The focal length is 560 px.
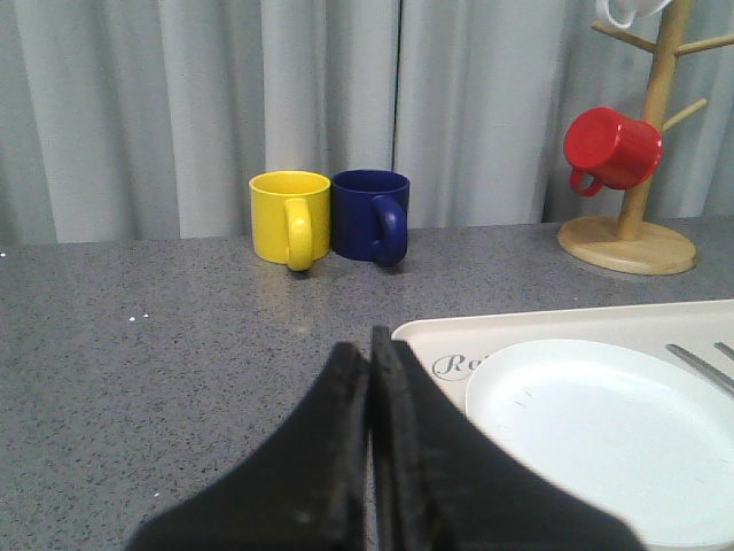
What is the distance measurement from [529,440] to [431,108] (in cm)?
40.3

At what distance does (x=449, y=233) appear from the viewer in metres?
0.704

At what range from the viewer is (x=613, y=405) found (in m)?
0.404

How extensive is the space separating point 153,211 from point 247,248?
0.147 meters

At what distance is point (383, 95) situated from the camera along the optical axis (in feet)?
2.075

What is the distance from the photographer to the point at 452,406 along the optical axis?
8.9 centimetres

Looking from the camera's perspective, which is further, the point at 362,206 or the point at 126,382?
the point at 362,206

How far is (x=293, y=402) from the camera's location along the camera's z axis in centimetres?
40.4

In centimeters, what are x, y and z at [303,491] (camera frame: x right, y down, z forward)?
(-0.8, 2.8, 6.6)

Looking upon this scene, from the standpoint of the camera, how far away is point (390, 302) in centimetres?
54.2

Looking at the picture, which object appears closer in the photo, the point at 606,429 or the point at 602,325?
the point at 606,429

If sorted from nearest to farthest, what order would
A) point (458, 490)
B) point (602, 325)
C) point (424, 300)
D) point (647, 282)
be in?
point (458, 490) → point (602, 325) → point (424, 300) → point (647, 282)

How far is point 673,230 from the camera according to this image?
726 mm

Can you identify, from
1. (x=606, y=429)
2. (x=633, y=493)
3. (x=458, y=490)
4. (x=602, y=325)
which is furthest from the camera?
(x=602, y=325)

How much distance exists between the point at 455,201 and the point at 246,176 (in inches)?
10.51

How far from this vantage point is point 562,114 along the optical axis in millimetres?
694

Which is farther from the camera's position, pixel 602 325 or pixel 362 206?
pixel 362 206

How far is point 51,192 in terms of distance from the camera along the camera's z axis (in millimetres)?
641

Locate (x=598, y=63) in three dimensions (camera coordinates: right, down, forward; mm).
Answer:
(275, -223, 678)

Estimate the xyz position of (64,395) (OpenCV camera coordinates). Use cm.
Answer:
(-22.0, 10.5, 41.1)

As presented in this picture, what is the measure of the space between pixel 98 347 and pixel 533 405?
0.348 meters

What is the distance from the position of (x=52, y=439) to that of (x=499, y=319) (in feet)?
1.156

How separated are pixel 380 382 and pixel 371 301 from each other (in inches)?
17.30
